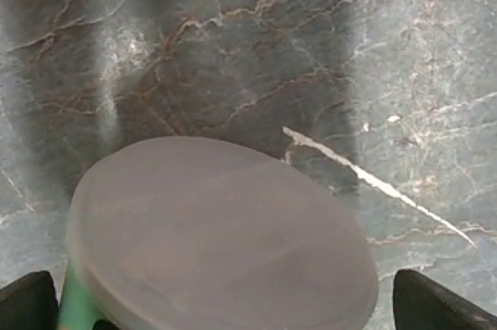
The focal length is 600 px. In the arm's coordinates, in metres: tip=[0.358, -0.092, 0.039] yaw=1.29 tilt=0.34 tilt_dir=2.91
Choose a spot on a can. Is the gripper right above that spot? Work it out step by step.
Can: at (219, 289)
Where the gripper would land: (221, 277)
Offset right in the image: about 0.001 m
Offset up in the image: about 0.023 m (measured parallel to the ground, though from here the point appears below the landing spot)
Image right, in the arm's axes = (cos(yaw), sin(yaw)) = (cos(1.29), sin(1.29)) = (0.277, 0.961)
Image up, in the arm's axes = (-sin(yaw), cos(yaw)) = (-0.961, 0.277)
Move = offset right * image right + offset up * image up = 0.001 * (0.277, 0.961) + 0.023 * (-0.961, 0.277) = (-0.022, 0.007) m
Target = tip + move = (0.358, -0.092) + (-0.022, 0.007) = (0.336, -0.085) m
Distance to move = sqrt((-0.022)^2 + 0.007^2) = 0.023 m
Lined up (within 0.02 m)? 0.023 >= 0.02, so no
